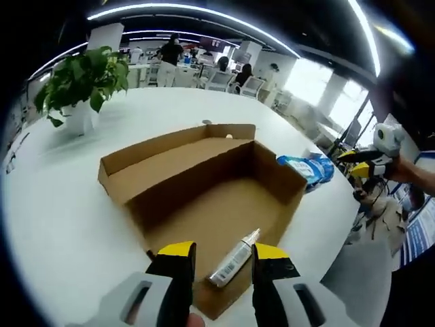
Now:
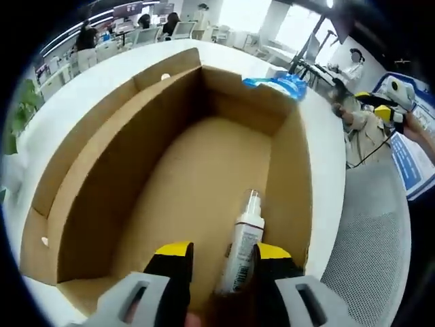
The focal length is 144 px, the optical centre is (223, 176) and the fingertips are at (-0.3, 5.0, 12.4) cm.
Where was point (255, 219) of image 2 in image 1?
[251, 242]
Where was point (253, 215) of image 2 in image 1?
[251, 240]
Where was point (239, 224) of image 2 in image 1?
[241, 241]
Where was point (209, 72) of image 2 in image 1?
[257, 146]
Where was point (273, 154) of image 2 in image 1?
[280, 215]
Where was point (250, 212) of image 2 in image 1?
[250, 238]
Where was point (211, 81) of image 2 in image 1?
[257, 152]
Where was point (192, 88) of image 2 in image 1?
[244, 153]
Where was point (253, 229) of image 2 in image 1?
[248, 247]
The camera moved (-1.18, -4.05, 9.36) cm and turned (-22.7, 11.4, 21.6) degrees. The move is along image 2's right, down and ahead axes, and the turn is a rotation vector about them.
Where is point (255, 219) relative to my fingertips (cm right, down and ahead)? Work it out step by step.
In image 1: (251, 242)
Lens distortion: too large to triangulate
Estimated depth: about 13.7 cm
Right of the camera = (x - centre x) * depth / focal length = (255 - 223) * 13.7 / 144 = 3.0 cm
Down from the camera = (y - centre y) * depth / focal length = (219 - 176) * 13.7 / 144 = 4.1 cm
From the fingertips = (right, down, depth) - fingertips = (3.0, 4.1, 13.7) - (-0.3, 5.0, 12.4) = (3.3, -0.9, 1.3) cm
Between the fingers? maybe
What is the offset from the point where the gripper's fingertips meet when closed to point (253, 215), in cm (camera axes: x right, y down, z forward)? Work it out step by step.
In image 1: (251, 240)
Lens distortion: too large to triangulate
Estimated depth: about 13.9 cm
Right of the camera: about 3.0 cm
Down from the camera: about 3.9 cm
From the fingertips = (right, down, depth) - fingertips = (3.0, 3.9, 13.9) - (-0.3, 5.0, 12.4) = (3.3, -1.1, 1.5) cm
Between the fingers? maybe
